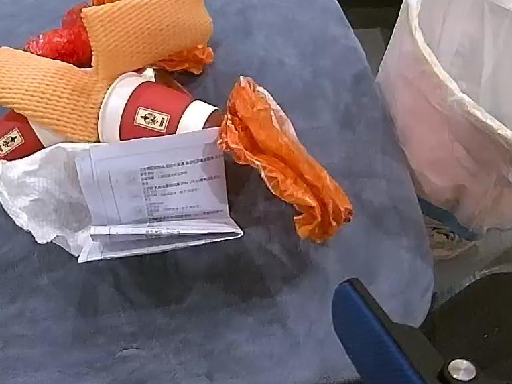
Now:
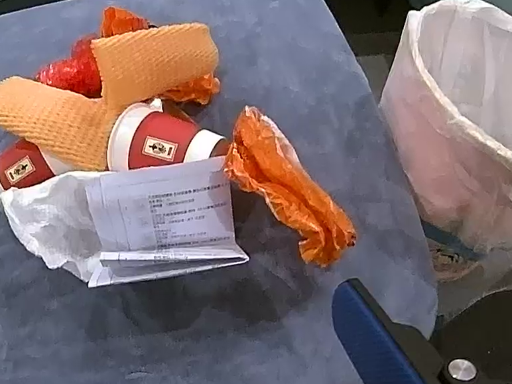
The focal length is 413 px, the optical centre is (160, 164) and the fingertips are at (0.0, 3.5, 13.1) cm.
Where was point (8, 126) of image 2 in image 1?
out of view
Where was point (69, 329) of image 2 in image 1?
[59, 306]
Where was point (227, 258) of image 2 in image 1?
[220, 232]
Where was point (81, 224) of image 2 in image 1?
[71, 197]
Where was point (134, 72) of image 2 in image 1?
[125, 42]
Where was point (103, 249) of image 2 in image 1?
[93, 223]
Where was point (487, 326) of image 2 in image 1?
[483, 314]
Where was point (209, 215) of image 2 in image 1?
[202, 188]
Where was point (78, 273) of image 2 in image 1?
[68, 247]
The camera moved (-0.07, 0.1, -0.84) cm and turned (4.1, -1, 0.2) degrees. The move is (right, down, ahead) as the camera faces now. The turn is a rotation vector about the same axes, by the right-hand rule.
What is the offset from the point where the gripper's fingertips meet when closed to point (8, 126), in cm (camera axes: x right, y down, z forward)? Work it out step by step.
Match in image 1: out of view, so can't triangulate
Depth by eye ≈ 34.5 cm
Right of the camera ≈ -13.4 cm
Down from the camera ≈ -3.3 cm
From the fingertips = (right, down, depth) - fingertips = (-13.4, -3.3, 34.5) - (0.0, 3.5, 13.1) = (-13.4, -6.8, 21.4) cm
Is that point where the fingertips would close? no
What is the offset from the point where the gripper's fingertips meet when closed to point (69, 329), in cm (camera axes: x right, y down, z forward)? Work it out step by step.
Match in image 1: (59, 306)
Lens distortion: too large to triangulate
Depth by eye ≈ 30.9 cm
Right of the camera ≈ -7.3 cm
Down from the camera ≈ 13.3 cm
From the fingertips = (right, down, depth) - fingertips = (-7.3, 13.3, 30.9) - (0.0, 3.5, 13.1) = (-7.3, 9.8, 17.8) cm
Is that point where the fingertips would close? no
